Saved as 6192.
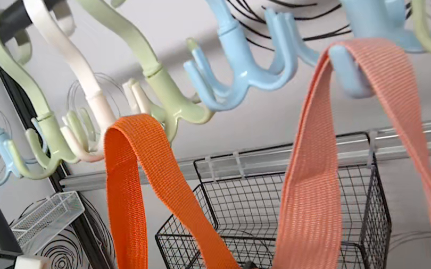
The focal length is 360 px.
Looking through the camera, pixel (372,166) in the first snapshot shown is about four hundred ninety-seven millimetres away.
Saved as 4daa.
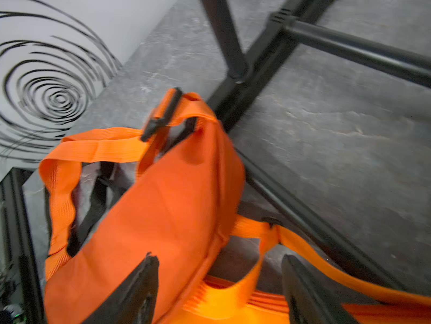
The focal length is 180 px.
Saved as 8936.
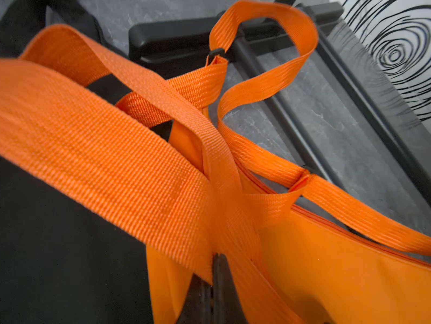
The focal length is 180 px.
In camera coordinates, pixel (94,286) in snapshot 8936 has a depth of one hundred thirteen millimetres.
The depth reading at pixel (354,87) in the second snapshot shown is one hundred ninety-two millimetres.
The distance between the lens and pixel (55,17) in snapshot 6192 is two hundred thirty-nine millimetres.
